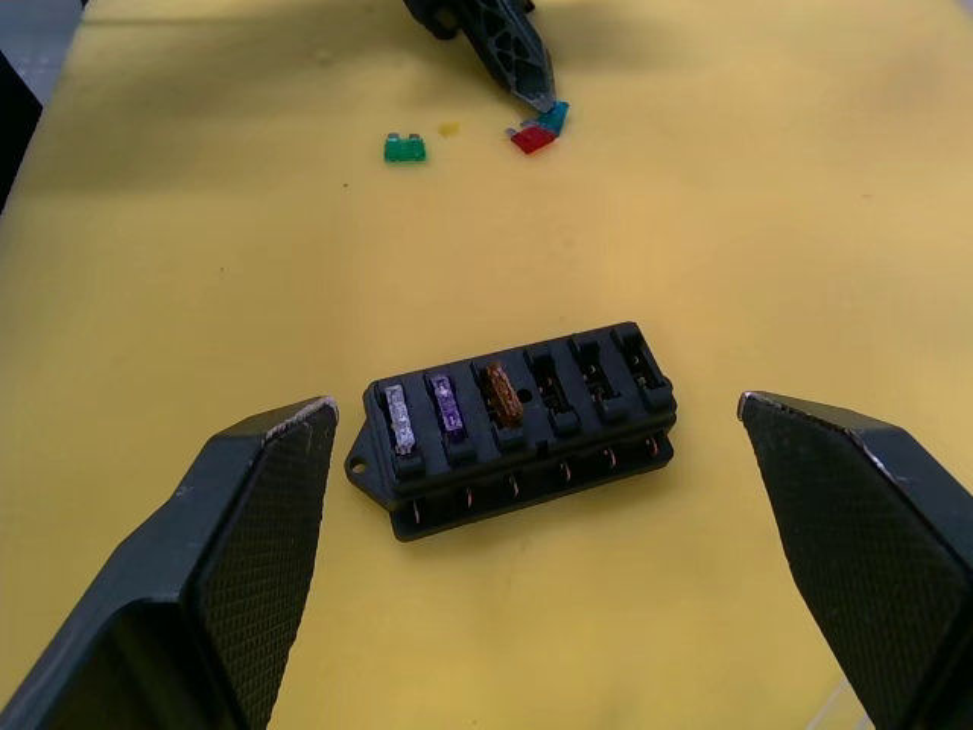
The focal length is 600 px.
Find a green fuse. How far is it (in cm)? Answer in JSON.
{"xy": [403, 148], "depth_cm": 26.3}
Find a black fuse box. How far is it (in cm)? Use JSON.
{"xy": [517, 428], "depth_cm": 16.7}
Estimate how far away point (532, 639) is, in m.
0.171
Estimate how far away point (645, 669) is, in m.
0.166
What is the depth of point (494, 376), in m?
0.174
